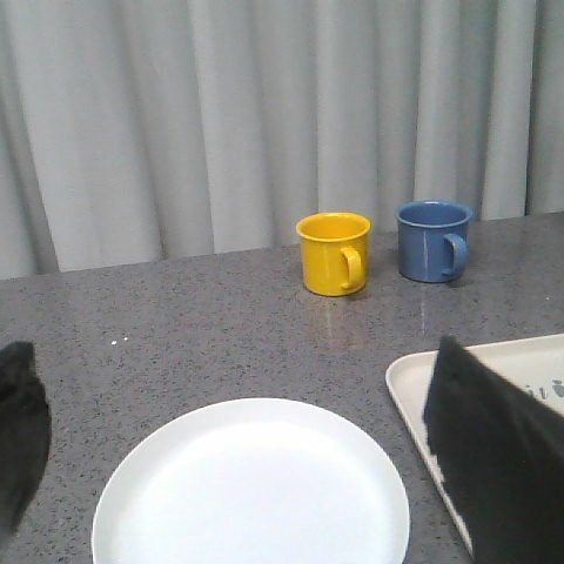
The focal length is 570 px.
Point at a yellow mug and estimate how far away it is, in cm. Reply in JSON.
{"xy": [343, 269], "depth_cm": 58.5}
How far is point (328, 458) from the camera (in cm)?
39.4
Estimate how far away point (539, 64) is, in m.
0.70
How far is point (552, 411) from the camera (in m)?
0.08
